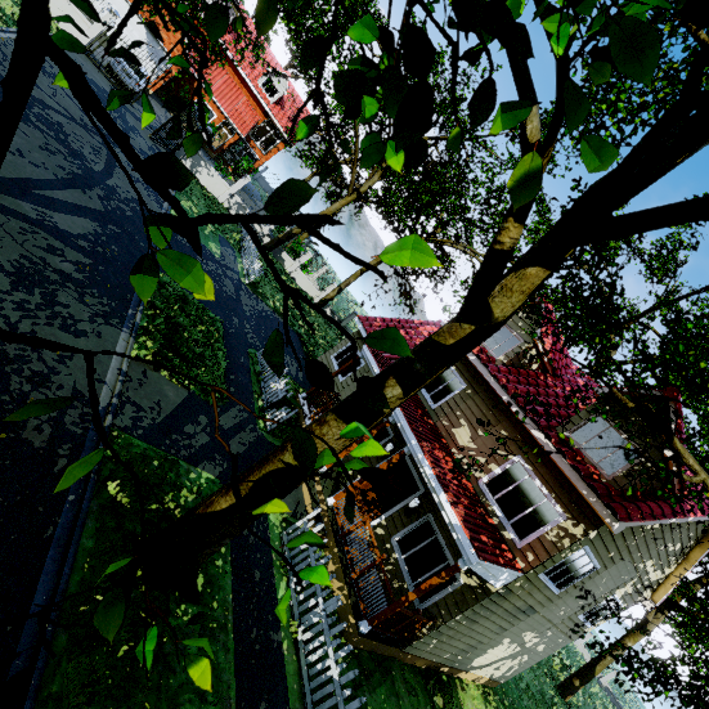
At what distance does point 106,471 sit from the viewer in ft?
22.5

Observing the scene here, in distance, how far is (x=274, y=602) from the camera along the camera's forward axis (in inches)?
322

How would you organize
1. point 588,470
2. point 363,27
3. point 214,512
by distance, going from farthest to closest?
point 588,470 > point 214,512 > point 363,27

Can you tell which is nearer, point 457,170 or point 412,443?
point 412,443

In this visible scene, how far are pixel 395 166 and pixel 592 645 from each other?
10.3 meters

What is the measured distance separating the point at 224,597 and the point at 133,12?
25.9 feet

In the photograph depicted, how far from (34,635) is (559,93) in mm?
8934

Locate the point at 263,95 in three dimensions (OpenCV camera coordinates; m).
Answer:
(-7.73, -22.05, 34.37)

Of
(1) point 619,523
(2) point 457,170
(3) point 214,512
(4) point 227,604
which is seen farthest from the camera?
(2) point 457,170

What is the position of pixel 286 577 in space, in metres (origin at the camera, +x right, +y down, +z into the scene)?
(-1.42, 4.66, 8.95)

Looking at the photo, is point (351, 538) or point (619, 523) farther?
point (351, 538)

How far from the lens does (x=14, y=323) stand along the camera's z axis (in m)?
7.03

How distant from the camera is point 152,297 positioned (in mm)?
11294

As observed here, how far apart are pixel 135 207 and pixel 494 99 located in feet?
51.8

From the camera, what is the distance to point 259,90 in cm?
3403

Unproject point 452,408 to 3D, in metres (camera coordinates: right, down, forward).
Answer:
(3.25, 1.75, 13.57)

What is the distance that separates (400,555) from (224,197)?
2328 cm

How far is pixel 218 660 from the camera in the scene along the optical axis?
640 cm

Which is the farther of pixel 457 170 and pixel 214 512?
pixel 457 170

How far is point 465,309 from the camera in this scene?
642 cm

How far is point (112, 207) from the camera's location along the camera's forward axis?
1278 centimetres

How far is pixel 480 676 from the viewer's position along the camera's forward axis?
45.4 feet

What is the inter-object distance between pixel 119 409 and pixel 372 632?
24.0 ft
